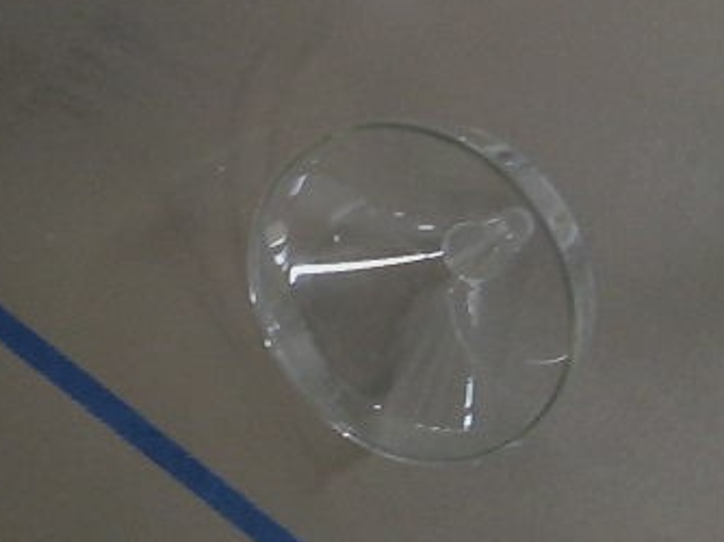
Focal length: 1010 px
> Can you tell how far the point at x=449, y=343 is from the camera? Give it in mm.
373 millimeters.
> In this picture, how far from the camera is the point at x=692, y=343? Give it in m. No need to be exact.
0.41 meters.
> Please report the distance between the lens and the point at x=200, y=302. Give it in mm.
344 millimeters.
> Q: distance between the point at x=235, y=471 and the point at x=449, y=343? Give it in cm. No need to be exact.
9 centimeters.
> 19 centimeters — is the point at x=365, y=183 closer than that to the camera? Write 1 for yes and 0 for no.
0
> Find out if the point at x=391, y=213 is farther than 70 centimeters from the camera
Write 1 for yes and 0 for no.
0
